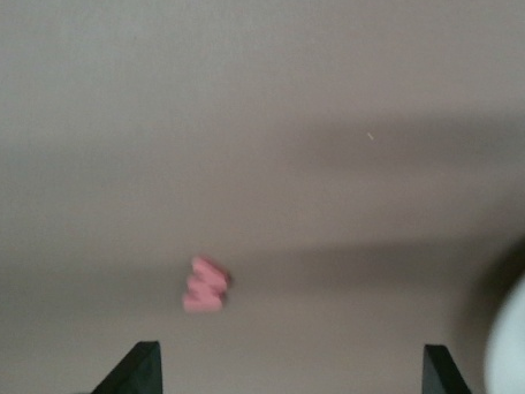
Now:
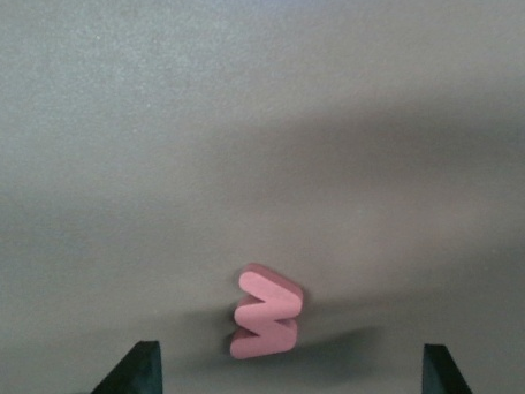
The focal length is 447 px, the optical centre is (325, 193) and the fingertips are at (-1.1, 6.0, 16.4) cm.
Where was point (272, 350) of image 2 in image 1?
[208, 310]
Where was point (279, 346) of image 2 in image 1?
[212, 308]
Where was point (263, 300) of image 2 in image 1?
[204, 278]
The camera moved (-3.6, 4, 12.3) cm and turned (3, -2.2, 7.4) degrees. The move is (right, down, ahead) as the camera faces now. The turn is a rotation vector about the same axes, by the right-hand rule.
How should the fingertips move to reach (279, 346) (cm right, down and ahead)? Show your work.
Match in image 1: (212, 308)
Lens distortion: small, but there's too little parallax to triangulate reliably
Depth: about 17.0 cm
Right of the camera = (x - centre x) * depth / focal length = (279 - 325) * 17.0 / 447 = -1.7 cm
Down from the camera = (y - centre y) * depth / focal length = (346 - 193) * 17.0 / 447 = 5.8 cm
Offset = (right, down, depth) - fingertips = (-1.7, 5.8, 17.0) - (-1.1, 6.0, 16.4) = (-0.6, -0.2, 0.6) cm
Would the fingertips close on that exact spot? maybe
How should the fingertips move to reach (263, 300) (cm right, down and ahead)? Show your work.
Match in image 1: (204, 278)
Lens distortion: small
Without the rotation = (204, 278) rotated by (-3, 2.2, -7.4) degrees = (234, 315)
Parallax in x = 234 - 263 = -29 px
Pixels from centre = 234 - 325 = -91 px
Depth = (focal length * move right - pixels from centre * move ahead) / parallax = (447 * (-3.6) - (-91) * 12.3) / (-29) = (-1609.2 - (-1119.3)) / (-29) = -489.9 / (-29) = 16.9 cm
Right of the camera = (x - centre x) * depth / focal length = (263 - 325) * 16.9 / 447 = -2.3 cm
Down from the camera = (y - centre y) * depth / focal length = (300 - 193) * 16.9 / 447 = 4.0 cm
Offset = (right, down, depth) - fingertips = (-2.3, 4.0, 16.9) - (-1.1, 6.0, 16.4) = (-1.2, -2.0, 0.5) cm
Would the fingertips close on that exact spot? no
